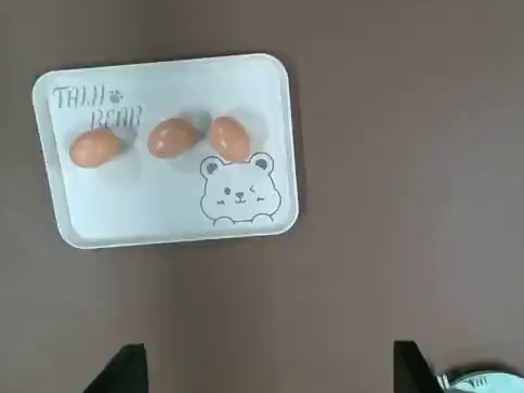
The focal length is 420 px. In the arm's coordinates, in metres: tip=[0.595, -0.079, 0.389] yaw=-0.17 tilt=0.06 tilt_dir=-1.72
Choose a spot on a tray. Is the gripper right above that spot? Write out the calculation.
Tray: pixel (166, 212)
Spot straight below the gripper: (290, 187)
Gap right in the picture ≈ -0.159 m
Gap up in the picture ≈ -0.030 m
Picture right, in the arm's axes = (cos(yaw), sin(yaw)) = (cos(-0.17), sin(-0.17)) = (0.986, -0.169)
Picture up, in the arm's axes = (-sin(yaw), cos(yaw)) = (0.169, 0.986)
Move = gap right · picture right + gap up · picture up = -0.159 · (0.986, -0.169) + (-0.030) · (0.169, 0.986) = (-0.162, -0.003) m
New position = tip + move = (0.595, -0.079) + (-0.162, -0.003) = (0.433, -0.082) m
Distance to move = √((-0.162)² + (-0.003)²) = 0.162 m
Lined up (within 0.02 m)? 0.162 ≥ 0.02, so no
